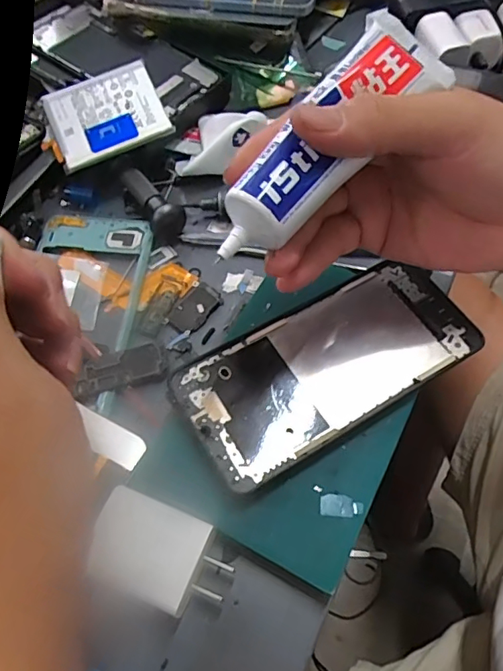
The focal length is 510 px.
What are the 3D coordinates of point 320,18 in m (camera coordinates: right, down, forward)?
(0.064, -0.292, 0.467)

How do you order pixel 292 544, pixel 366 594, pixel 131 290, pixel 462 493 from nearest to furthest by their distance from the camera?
pixel 292 544 < pixel 131 290 < pixel 462 493 < pixel 366 594

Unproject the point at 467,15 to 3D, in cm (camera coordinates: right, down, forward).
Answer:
(16.9, -25.0, 39.5)

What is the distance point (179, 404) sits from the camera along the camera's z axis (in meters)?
0.26

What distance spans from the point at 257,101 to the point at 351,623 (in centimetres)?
81.8

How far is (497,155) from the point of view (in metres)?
0.20

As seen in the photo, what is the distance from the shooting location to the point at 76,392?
281mm

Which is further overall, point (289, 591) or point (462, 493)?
point (462, 493)

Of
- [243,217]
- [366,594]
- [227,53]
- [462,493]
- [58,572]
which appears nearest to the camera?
[58,572]

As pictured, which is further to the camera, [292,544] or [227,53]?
[227,53]

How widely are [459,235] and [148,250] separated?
0.19m

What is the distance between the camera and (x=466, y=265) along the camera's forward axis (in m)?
0.25

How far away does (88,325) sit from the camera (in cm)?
31.0

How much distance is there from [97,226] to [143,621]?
0.782 feet

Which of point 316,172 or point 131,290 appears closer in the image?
point 316,172

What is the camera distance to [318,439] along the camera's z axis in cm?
24.7

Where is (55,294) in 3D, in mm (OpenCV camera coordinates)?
(-74, -16, 191)

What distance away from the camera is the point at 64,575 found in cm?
14.9

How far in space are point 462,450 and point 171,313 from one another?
39.5 centimetres

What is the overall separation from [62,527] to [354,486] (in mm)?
141

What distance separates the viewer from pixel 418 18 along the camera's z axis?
0.39 metres

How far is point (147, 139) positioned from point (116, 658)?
29.9 centimetres

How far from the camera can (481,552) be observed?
518 mm
